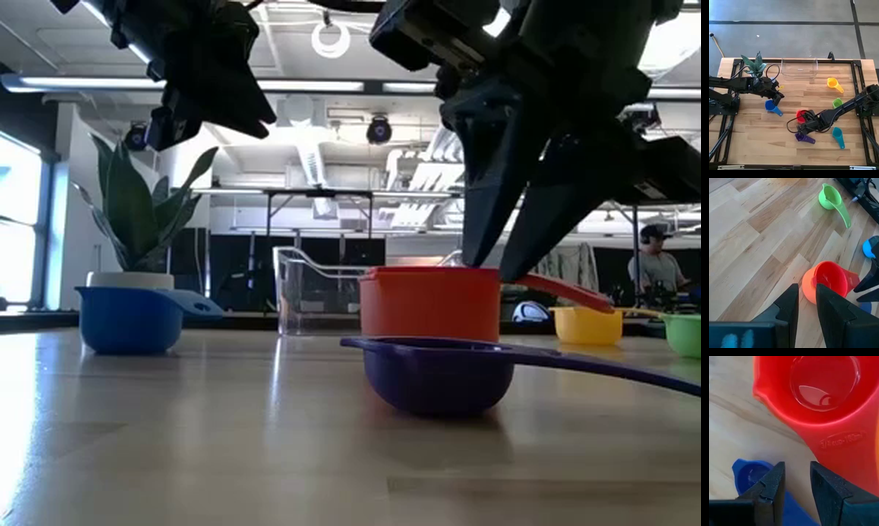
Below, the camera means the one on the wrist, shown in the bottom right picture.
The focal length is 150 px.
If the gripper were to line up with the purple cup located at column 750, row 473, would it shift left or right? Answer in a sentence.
Compared with the jaws, the purple cup located at column 750, row 473 is off to the left.
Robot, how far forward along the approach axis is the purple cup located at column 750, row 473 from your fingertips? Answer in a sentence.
Projected onto the approach axis, the distance from the fingertips to the purple cup located at column 750, row 473 comes to 5 centimetres.
